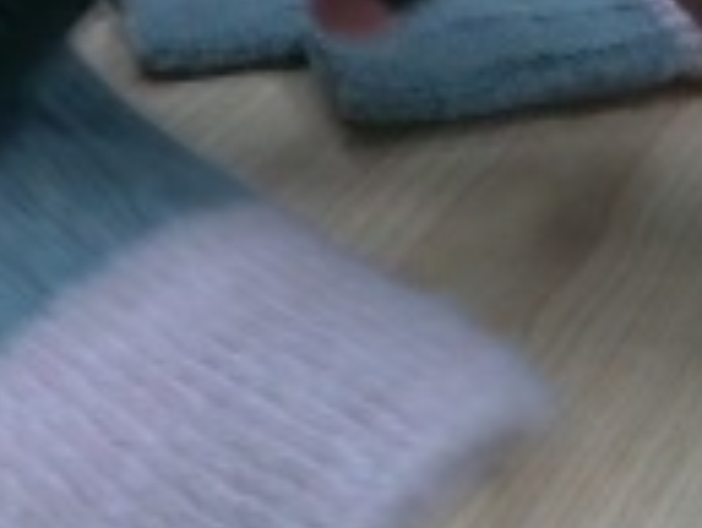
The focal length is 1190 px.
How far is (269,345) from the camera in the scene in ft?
0.509

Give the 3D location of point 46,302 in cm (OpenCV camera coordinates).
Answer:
(-4.2, 0.6, 15.9)

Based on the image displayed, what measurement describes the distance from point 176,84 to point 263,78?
17 mm

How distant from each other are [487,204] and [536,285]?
2.0 cm

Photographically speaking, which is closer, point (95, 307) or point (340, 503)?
point (340, 503)

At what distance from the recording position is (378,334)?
0.519 ft

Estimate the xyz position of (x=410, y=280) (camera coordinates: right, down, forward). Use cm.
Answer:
(0.8, 0.2, 19.6)

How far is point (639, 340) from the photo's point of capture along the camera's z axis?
0.193 metres

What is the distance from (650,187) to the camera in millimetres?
222

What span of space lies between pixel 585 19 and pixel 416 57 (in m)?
0.035

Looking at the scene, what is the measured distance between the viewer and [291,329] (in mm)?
158

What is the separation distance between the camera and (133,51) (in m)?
0.231

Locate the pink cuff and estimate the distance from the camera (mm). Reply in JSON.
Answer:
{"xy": [171, 514], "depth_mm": 136}

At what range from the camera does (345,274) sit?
16.9 cm

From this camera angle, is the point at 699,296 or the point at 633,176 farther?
the point at 633,176

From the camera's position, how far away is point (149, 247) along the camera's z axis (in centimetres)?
16.8

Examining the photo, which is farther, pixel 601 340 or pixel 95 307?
pixel 601 340
